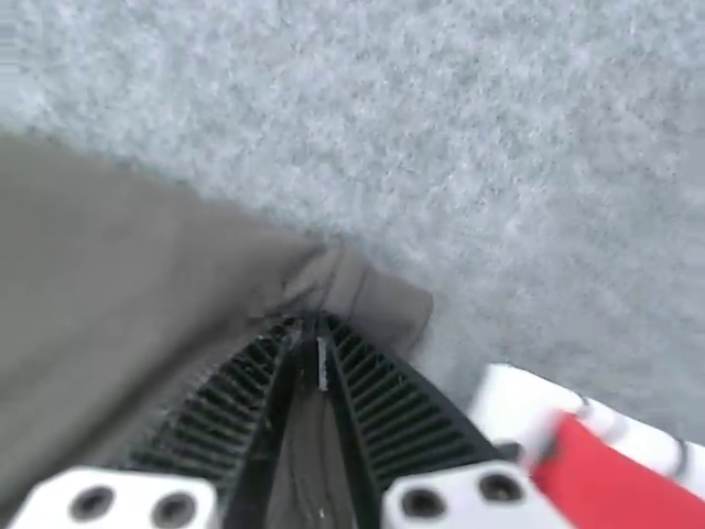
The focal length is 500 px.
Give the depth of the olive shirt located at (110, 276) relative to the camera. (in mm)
~121 millimeters
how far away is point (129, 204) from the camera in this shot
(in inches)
~4.8 inches
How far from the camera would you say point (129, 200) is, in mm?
~121 millimeters
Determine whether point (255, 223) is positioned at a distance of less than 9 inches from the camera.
yes
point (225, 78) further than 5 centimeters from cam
yes
